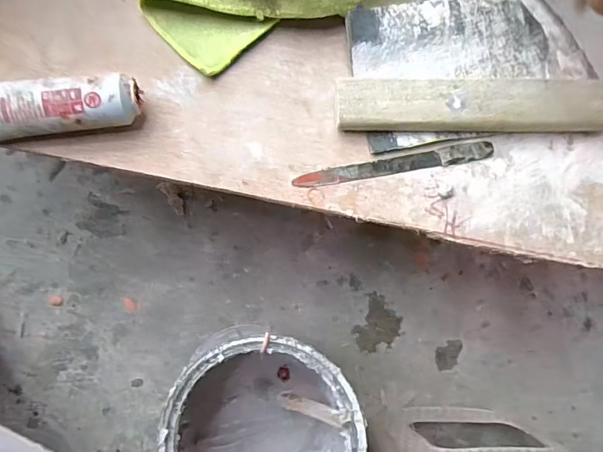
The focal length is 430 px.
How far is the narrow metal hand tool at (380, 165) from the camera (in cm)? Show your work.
Edge pixels: (291, 182), (493, 147)
True span parallel to the image plane ≈ 15.3 cm
Span in the image = √((493 − 291)² + (182 − 147)²) = 205 px
Distance = focal length × true span / span in the image = 430 × 15.3 / 205 = 32.1 cm
